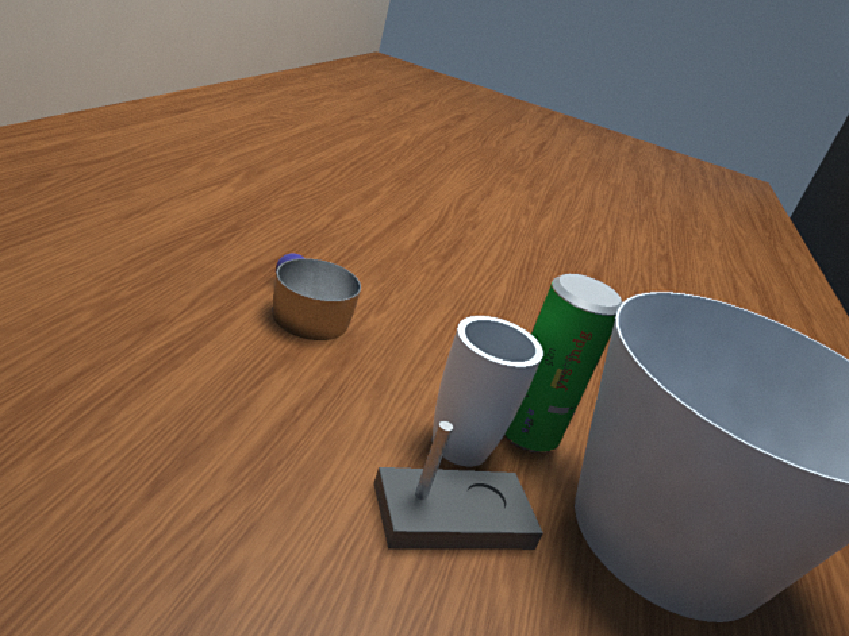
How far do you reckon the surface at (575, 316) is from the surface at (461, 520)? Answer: around 15.6 cm
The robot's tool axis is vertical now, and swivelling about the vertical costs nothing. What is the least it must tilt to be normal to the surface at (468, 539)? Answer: around 89°
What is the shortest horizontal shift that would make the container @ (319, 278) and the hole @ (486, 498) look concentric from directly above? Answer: around 24.4 cm
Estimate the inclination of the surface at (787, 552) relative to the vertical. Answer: around 11°
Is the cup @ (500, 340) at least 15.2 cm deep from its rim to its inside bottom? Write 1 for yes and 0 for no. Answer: 0
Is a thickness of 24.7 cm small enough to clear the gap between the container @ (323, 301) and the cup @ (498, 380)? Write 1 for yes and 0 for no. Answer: 0
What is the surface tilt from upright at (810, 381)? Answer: around 11°
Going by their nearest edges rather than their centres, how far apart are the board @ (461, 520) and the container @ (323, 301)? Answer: around 16.5 cm
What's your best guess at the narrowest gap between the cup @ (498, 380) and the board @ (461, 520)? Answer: around 1.7 cm
